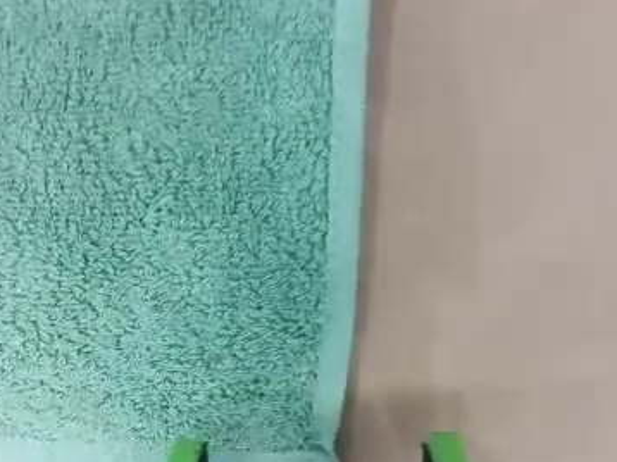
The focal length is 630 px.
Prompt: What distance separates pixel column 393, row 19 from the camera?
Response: Roughly 5.4 in

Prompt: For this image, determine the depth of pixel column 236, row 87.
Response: Roughly 5.5 in

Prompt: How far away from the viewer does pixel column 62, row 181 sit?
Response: Roughly 5.7 in

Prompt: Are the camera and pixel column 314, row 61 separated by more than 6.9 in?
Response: No

